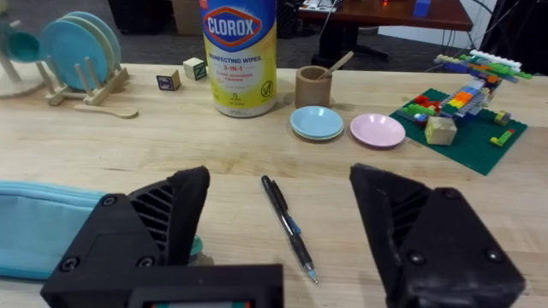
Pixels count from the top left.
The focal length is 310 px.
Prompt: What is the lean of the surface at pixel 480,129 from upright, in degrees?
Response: 89

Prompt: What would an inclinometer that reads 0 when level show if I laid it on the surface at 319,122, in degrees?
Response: 4

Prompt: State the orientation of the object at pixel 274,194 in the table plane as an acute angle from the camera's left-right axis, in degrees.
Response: 69

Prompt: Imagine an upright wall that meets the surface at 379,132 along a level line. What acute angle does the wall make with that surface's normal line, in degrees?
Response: 4

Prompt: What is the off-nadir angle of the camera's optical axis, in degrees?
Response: 49

